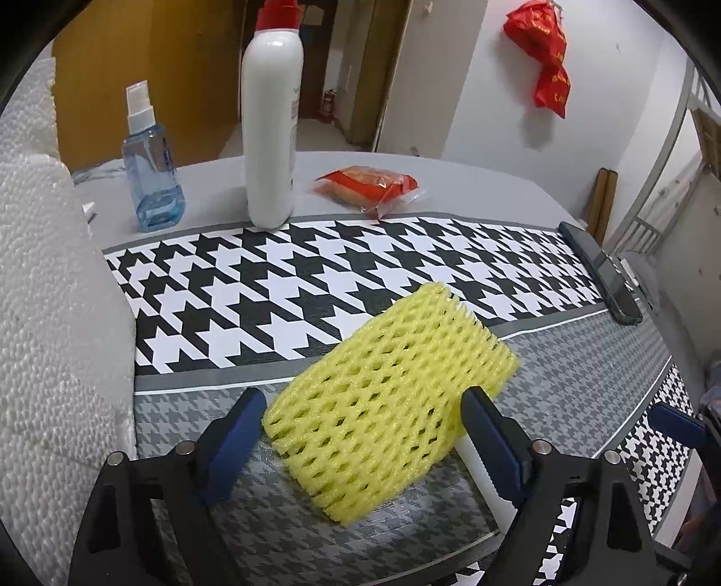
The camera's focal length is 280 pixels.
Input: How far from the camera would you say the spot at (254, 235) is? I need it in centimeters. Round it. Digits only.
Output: 19
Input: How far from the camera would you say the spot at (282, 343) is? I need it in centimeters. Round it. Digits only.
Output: 14
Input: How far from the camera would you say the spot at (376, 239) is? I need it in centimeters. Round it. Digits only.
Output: 20
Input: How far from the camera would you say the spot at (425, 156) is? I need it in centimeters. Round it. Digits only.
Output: 120
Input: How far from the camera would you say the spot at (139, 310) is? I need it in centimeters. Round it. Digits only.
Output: 13
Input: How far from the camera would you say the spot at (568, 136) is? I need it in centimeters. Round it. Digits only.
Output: 101
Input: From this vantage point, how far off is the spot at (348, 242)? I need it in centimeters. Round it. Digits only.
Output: 19
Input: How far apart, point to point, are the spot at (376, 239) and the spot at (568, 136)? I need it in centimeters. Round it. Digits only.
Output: 171
